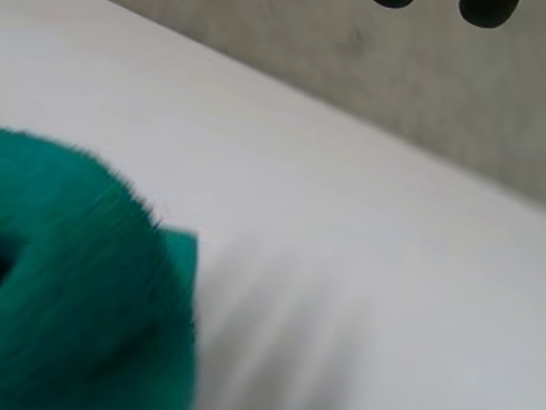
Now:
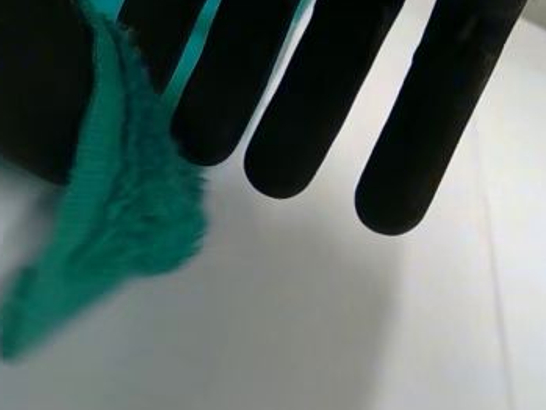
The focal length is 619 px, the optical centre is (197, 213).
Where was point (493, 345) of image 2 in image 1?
out of view
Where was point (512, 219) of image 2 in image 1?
out of view
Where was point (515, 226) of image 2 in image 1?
out of view
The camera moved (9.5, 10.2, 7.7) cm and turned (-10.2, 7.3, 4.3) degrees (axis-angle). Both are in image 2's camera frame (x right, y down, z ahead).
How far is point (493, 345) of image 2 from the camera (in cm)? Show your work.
Match in image 1: out of view, so can't triangulate
Depth: about 18.7 cm
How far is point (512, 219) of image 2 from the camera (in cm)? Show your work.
Match in image 1: out of view, so can't triangulate
Depth: about 24.9 cm
